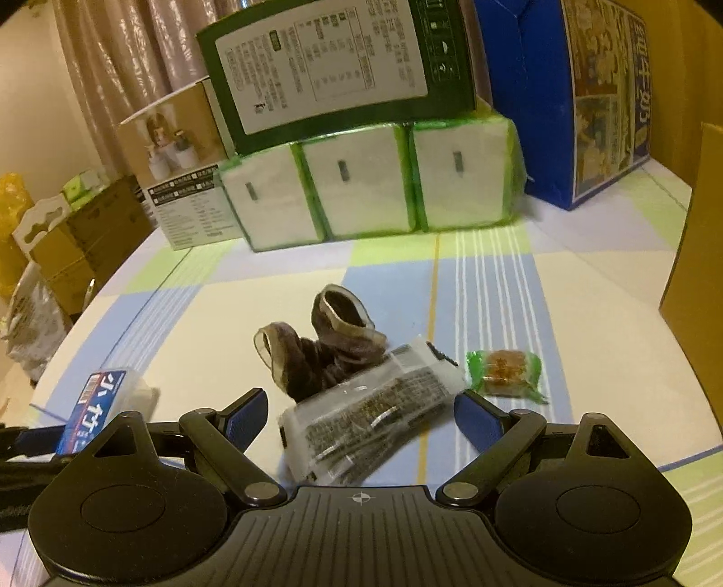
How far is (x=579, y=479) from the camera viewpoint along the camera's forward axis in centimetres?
5.3

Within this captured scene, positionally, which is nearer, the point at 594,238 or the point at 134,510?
the point at 134,510

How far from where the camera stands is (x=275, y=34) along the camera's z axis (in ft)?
0.595

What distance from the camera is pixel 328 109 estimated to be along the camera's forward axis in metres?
0.223

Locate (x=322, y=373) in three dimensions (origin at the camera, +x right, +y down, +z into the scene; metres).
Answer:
(-0.018, 0.030, 0.163)

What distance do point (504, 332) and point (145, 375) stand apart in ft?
0.860

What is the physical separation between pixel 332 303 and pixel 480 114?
0.619ft

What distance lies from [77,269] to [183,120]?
0.851 metres

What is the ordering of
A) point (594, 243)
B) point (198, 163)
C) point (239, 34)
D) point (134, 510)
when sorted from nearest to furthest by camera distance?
point (134, 510), point (239, 34), point (594, 243), point (198, 163)

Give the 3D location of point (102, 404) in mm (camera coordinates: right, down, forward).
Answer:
(-169, 60, 170)

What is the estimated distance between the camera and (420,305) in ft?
0.719

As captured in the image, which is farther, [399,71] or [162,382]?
[162,382]

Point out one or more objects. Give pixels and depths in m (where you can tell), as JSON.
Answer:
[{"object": "clear snack packet", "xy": [370, 415]}, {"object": "green-wrapped snack", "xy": [503, 371], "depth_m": 0.153}, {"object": "cardboard box", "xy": [696, 270]}, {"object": "blue carton", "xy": [579, 90], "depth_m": 0.191}]

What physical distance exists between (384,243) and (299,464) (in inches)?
7.74

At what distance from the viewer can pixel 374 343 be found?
6.35 inches

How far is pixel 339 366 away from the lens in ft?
0.539

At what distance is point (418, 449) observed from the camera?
0.149m

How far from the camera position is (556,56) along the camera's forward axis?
17.6 centimetres
